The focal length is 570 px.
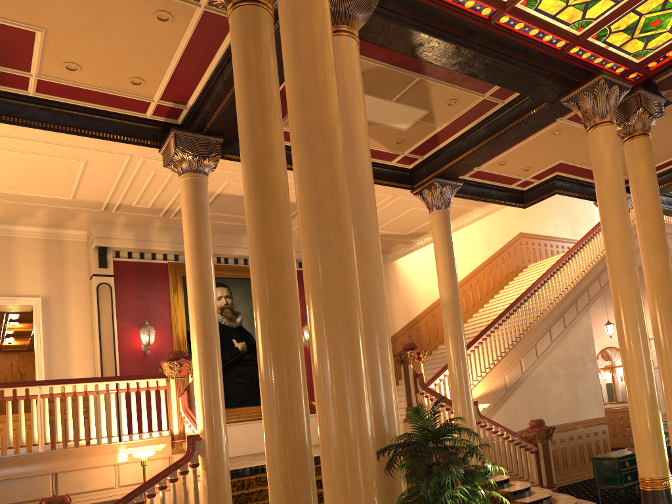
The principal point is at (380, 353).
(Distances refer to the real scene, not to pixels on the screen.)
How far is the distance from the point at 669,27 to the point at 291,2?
5254 millimetres

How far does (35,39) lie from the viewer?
5731mm

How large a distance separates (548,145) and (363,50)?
14.2ft

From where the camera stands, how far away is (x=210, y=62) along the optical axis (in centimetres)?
643

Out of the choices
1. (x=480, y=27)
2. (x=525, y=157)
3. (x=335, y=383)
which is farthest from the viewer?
(x=525, y=157)

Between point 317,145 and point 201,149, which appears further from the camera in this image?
point 201,149

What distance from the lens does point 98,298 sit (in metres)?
10.9

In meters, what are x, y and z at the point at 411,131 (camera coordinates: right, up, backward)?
(0.42, 3.34, -8.58)

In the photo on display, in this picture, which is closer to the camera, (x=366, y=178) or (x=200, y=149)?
(x=366, y=178)

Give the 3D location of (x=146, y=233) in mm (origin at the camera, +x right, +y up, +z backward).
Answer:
(-4695, 2395, -11352)

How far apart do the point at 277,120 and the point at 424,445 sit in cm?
275

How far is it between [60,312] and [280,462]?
8.79 m

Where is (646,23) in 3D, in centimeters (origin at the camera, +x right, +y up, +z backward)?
(303, 384, -664)

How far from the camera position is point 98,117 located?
7.11m

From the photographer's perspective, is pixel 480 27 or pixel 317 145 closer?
pixel 317 145

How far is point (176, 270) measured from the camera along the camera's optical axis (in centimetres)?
1191

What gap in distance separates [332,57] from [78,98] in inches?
181

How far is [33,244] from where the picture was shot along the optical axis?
10.8 metres

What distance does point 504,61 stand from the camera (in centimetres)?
659

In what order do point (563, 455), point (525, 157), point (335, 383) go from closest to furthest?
point (335, 383)
point (525, 157)
point (563, 455)

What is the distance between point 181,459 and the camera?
684 cm

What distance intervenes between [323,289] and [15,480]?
18.4ft

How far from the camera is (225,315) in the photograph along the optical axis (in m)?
12.4
